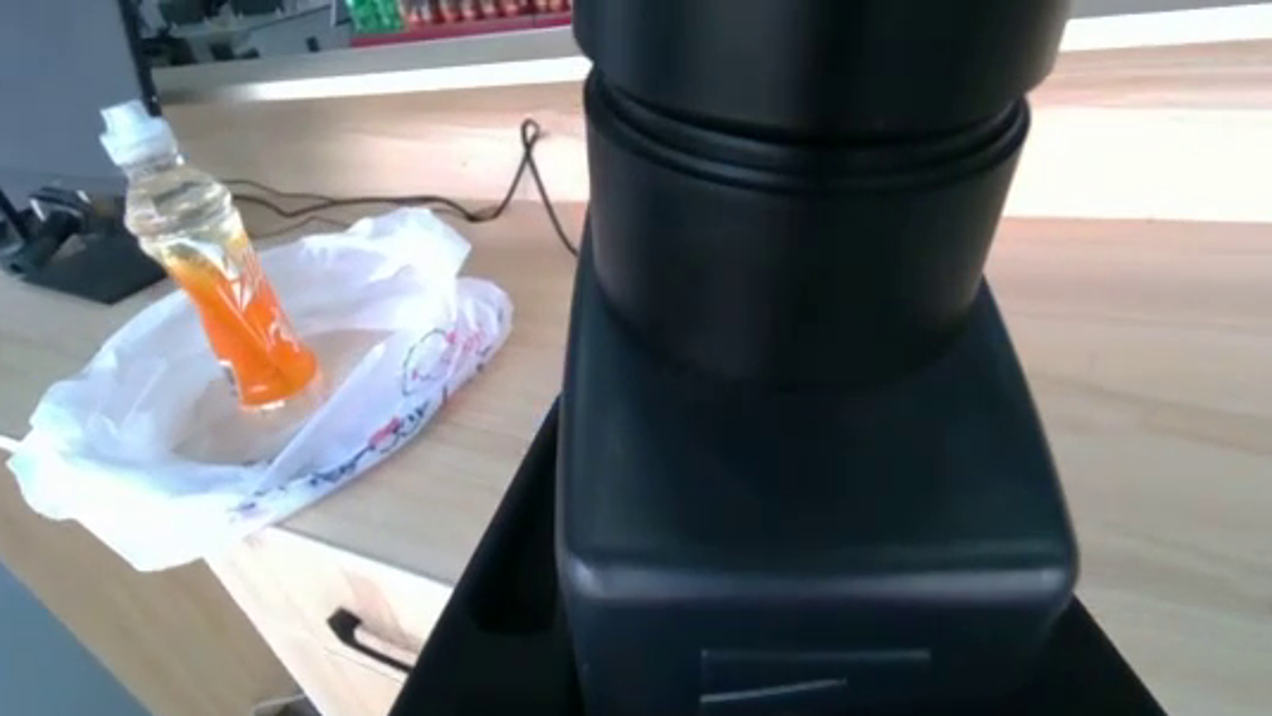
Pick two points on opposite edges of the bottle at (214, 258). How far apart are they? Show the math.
Physical span ≈ 5.5 cm
Endpoints: (176, 283), (249, 237)
Span in the image = √((249 - 176)² + (283 - 237)²) = 86 px
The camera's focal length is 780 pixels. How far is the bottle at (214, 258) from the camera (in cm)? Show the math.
Depth = focal length · physical span / span in the image = 780 · 5.5 / 86 = 49.9 cm
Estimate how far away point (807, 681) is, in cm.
6.6
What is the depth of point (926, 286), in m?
0.065
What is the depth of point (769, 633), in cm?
6.2
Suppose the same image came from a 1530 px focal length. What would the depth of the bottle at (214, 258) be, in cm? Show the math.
Depth = focal length · physical span / span in the image = 1530 · 5.5 / 86 = 97.8 cm
